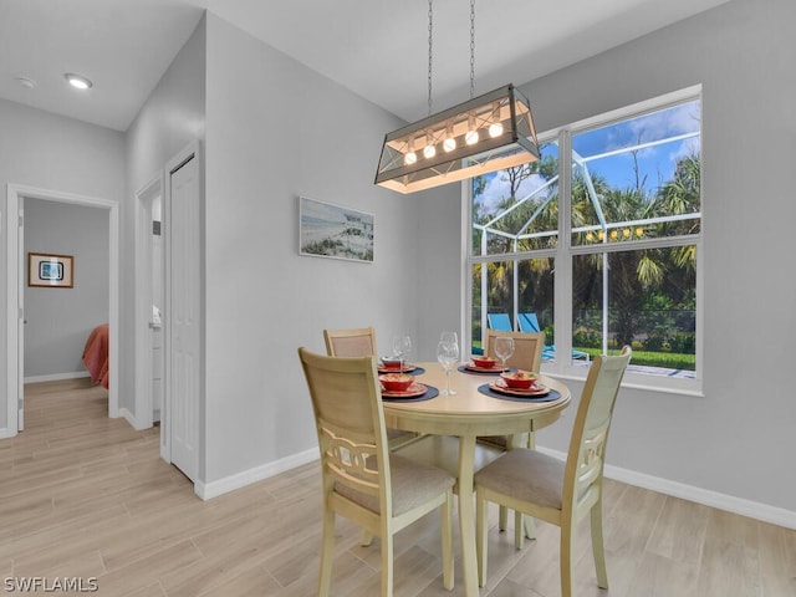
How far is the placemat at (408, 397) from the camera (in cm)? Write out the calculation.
Edges: (381, 398), (438, 389)
Real span ≈ 24.2 cm
Span in the image = √((438 − 381)² + (398 − 389)²) = 58 px
Focal length ≈ 380 px
Depth = focal length × real span / span in the image = 380 × 24.2 / 58 = 158.6 cm
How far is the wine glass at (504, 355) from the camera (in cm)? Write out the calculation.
Edges: (504, 336), (504, 370)
Real span ≈ 18.0 cm
Span in the image = 370 − 336 = 34 px
Depth = focal length × real span / span in the image = 380 × 18.0 / 34 = 201.2 cm
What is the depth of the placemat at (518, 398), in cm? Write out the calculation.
Edges: (478, 391), (559, 397)
Real span ≈ 34.2 cm
Span in the image = √((559 − 478)² + (397 − 391)²) = 81 px
Depth = focal length × real span / span in the image = 380 × 34.2 / 81 = 160.4 cm
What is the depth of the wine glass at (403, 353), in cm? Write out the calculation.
Edges: (402, 335), (402, 372)
Real span ≈ 20.4 cm
Span in the image = 372 − 335 = 37 px
Depth = focal length × real span / span in the image = 380 × 20.4 / 37 = 209.5 cm
